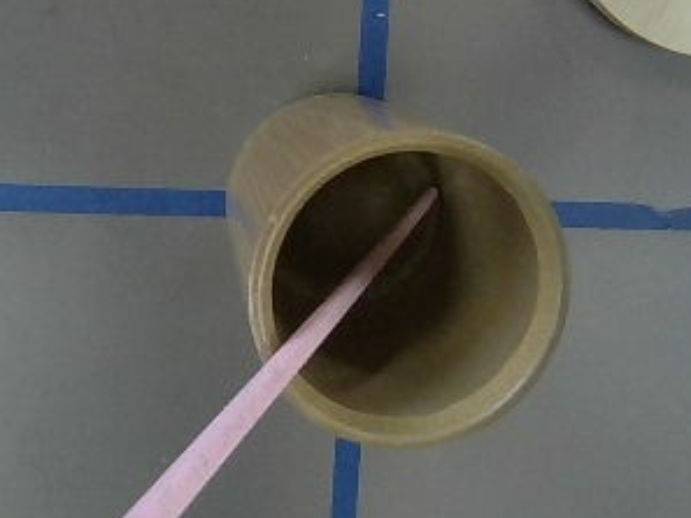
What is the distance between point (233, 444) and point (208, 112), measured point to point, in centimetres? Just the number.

17.2

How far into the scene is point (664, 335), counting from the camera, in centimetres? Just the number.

42.8

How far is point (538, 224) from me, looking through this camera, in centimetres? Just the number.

27.5

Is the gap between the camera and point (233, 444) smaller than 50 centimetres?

Yep

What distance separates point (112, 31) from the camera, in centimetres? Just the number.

37.1

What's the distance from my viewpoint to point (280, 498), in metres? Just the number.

0.421

